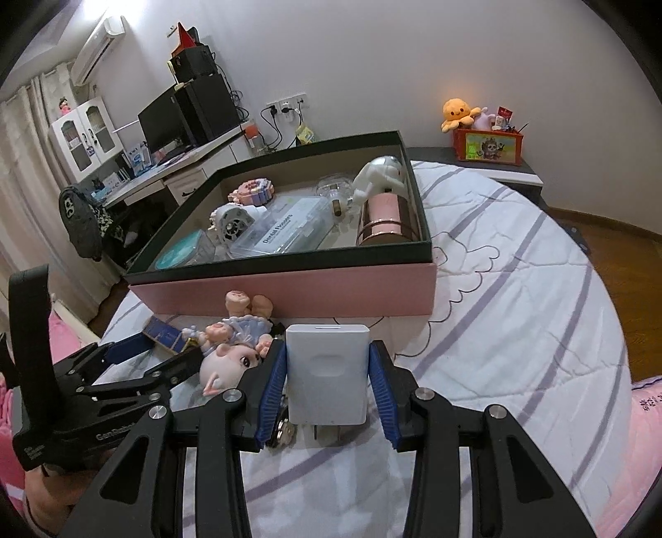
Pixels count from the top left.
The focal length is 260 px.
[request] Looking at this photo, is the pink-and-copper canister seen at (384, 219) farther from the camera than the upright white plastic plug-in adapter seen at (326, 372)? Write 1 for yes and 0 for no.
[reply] 1
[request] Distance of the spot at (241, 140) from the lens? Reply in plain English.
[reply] In this image, the depth of the spot at (241, 140) is roughly 119.7 cm.
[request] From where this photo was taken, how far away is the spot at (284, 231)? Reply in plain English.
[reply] The depth of the spot at (284, 231) is 20.5 cm.
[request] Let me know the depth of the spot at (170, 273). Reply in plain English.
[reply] The camera is separated from the spot at (170, 273) by 17.9 cm.
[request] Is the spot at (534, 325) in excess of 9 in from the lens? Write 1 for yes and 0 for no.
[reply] 0
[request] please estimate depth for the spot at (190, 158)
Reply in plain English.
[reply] In this image, the depth of the spot at (190, 158) is roughly 95.3 cm.
